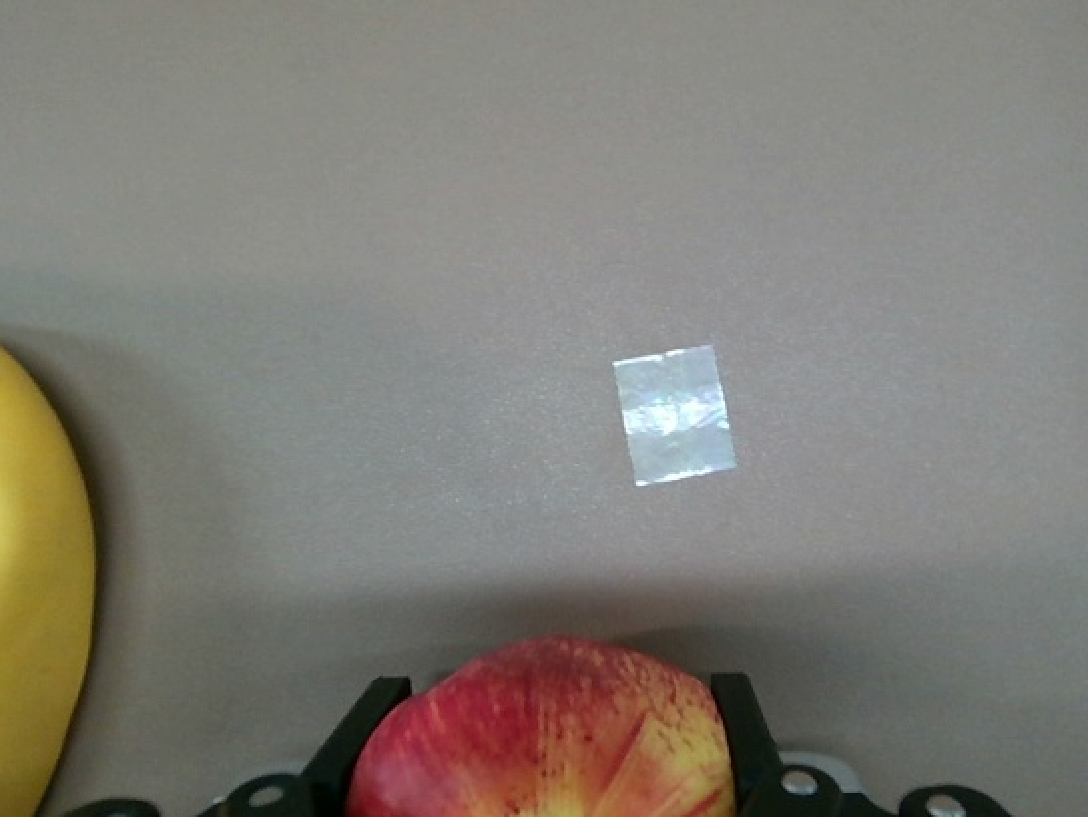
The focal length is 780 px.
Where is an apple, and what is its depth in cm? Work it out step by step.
Location: (566, 764)
Edge pixels: (357, 762), (730, 762)
Size in pixels = 730 - 357 = 373 px
Physical size: about 5.9 cm
Depth = focal length * physical size / size in pixels = 780 * 5.9 / 373 = 12.3 cm
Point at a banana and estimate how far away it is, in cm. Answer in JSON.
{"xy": [30, 535], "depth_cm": 15.5}
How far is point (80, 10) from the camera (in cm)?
19.0
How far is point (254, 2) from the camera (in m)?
0.189
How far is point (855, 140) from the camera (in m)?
0.181
